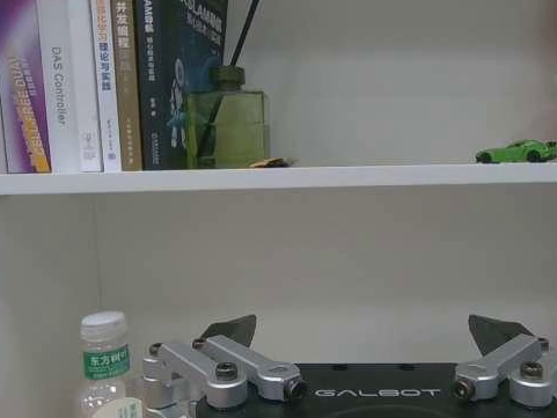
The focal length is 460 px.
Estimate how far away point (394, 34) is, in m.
0.64
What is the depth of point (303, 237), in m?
0.66
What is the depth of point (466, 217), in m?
0.68
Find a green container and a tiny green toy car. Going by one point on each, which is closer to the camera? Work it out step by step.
Green container: pixel (226, 119), depth ~ 51.7 cm
Tiny green toy car: pixel (527, 149), depth ~ 46.5 cm
Comparison: 46.5 < 51.7
Answer: tiny green toy car
